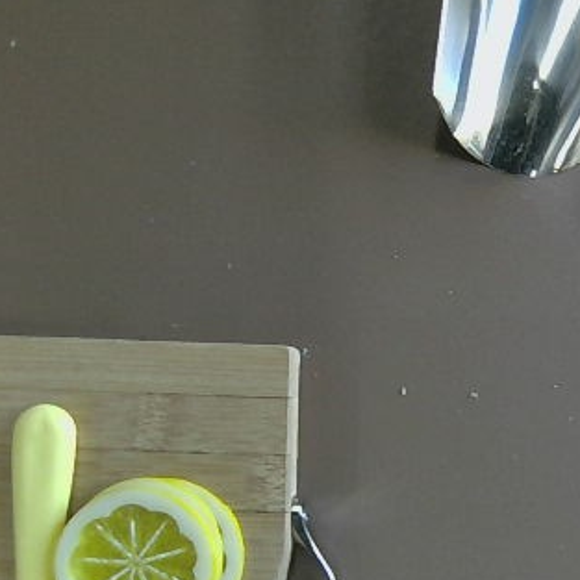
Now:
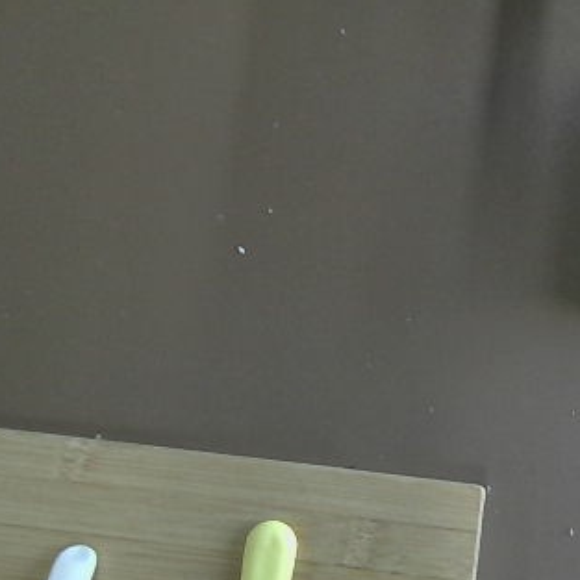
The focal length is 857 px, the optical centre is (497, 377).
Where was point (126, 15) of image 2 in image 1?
out of view
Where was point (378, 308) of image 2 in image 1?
[156, 151]
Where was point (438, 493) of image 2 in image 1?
[239, 358]
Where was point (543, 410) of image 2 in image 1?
[360, 256]
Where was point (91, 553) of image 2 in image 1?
out of view
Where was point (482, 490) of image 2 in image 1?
[294, 351]
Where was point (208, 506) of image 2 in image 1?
out of view
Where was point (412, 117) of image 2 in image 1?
out of view
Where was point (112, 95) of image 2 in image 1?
out of view
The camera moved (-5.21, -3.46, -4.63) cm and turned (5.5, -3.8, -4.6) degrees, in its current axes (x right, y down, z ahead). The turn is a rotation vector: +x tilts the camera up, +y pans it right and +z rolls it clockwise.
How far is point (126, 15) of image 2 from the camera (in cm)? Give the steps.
In image 1: out of view, so can't triangulate
Depth ≈ 42.6 cm
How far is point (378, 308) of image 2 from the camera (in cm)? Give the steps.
In image 1: (156, 151)
Lens distortion: small
Without the rotation = (156, 151) rotated by (-5.5, 3.8, 4.6) degrees = (242, 218)
Shift in x = 242 - 378 = -136 px
Pixels from centre = 242 - 497 = -255 px
Depth = (focal length × move right - pixels from centre × move ahead) / shift = (857 × (-5.21) - (-255) × (-4.63)) / (-136) = (-4464.97 - 1180.65) / (-136) = -5645.62 / (-136) = 41.5 cm
